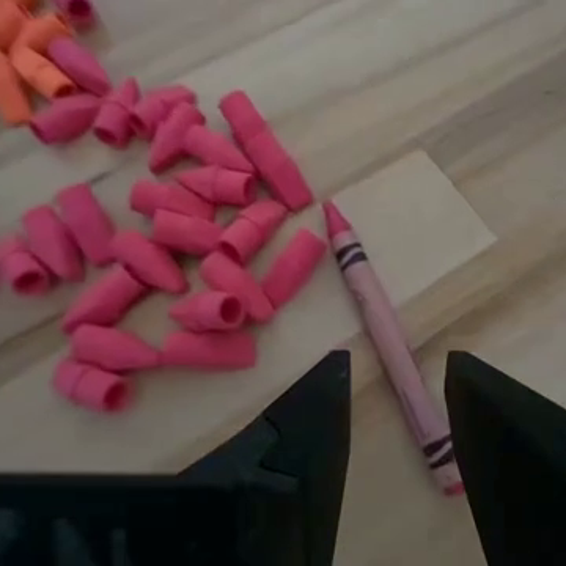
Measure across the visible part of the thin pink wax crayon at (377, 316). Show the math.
Physical size ≈ 9.2 cm
Edges: (325, 204), (460, 493)
Size in the image = √((460 - 325)² + (493 - 204)²) = 319 px
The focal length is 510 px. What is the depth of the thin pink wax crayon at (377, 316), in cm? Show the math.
Depth = focal length × physical size / size in the image = 510 × 9.2 / 319 = 14.7 cm
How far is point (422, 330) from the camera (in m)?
0.150
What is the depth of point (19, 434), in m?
0.137
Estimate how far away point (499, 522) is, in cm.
7.7
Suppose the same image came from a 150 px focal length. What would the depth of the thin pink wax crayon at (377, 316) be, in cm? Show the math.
Depth = focal length × physical size / size in the image = 150 × 9.2 / 319 = 4.3 cm
